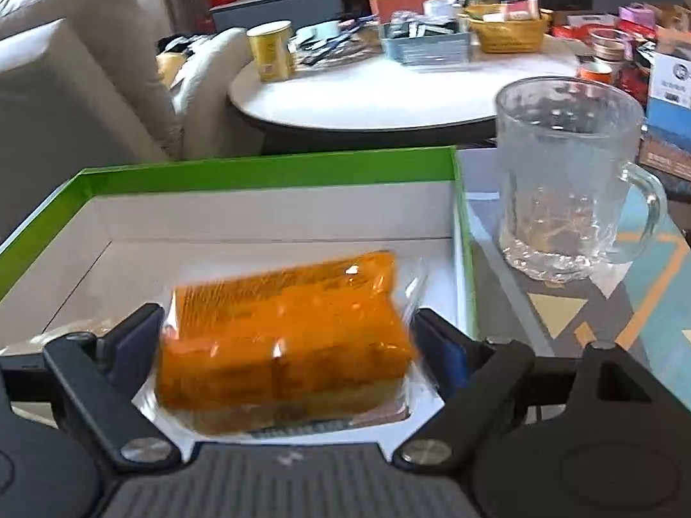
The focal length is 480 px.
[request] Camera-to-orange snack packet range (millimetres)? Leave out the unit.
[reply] 115
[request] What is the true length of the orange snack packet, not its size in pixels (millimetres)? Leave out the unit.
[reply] 61
